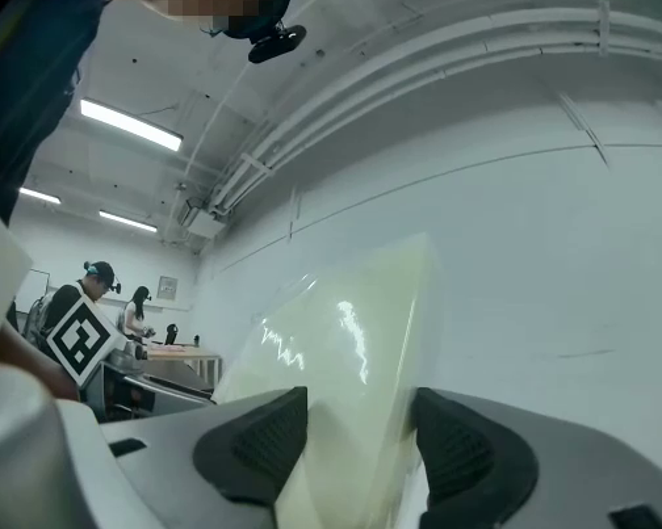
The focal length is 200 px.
Compute the norm of the vector from the point at <518, 214> to the point at <436, 257>. Report lengths in m. Roughly is fine. Format: JSON
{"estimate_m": 0.49}

How far does the point at <523, 343> lie from the point of view of this shot (m)? Roughly is fine. Format: JSON
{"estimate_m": 0.59}

If you measured straight from the point at <470, 235> to the point at <209, 328> with a ruler, what would you get (m)? Roughly is fine. Format: JSON
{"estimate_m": 3.96}

which is deeper the point at <221, 223> or the point at <470, 235>
Format: JSON
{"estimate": "point at <221, 223>"}

Need the farther of the point at <518, 214> and the point at <209, 328> from the camera. Format: JSON
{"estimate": "point at <209, 328>"}

